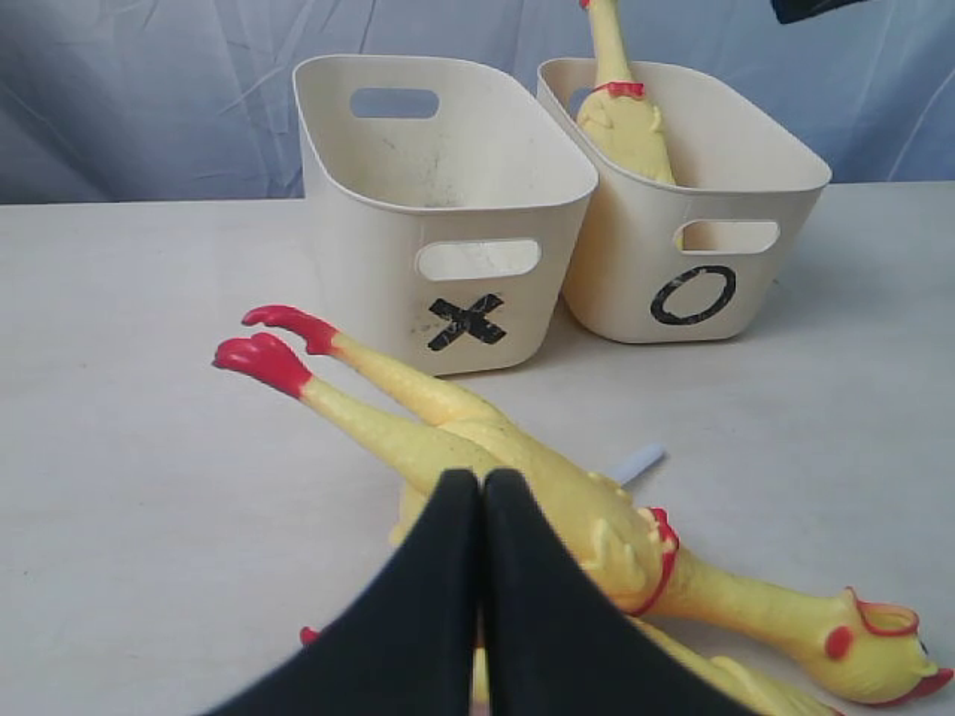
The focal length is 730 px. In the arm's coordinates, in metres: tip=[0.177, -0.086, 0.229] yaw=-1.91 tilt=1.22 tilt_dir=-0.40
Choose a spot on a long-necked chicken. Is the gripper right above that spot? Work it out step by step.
Long-necked chicken: at (537, 464)
Where the gripper would land: below the picture
Gap right in the picture ≈ 0.052 m
Gap up in the picture ≈ 0.135 m
Picture right, in the arm's axes = (cos(yaw), sin(yaw)) = (cos(-1.91), sin(-1.91)) = (-0.333, -0.943)
Picture up, in the arm's axes = (-sin(yaw), cos(yaw)) = (0.943, -0.333)
Move = gap right × picture right + gap up × picture up = 0.052 × (-0.333, -0.943) + 0.135 × (0.943, -0.333) = (0.110, -0.094) m
Target = tip + move = (0.177, -0.086) + (0.110, -0.094) = (0.287, -0.180) m
Distance to move = √(0.110² + (-0.094)²) = 0.145 m
Lined up (within 0.02 m)? 0.145 ≥ 0.02, so no
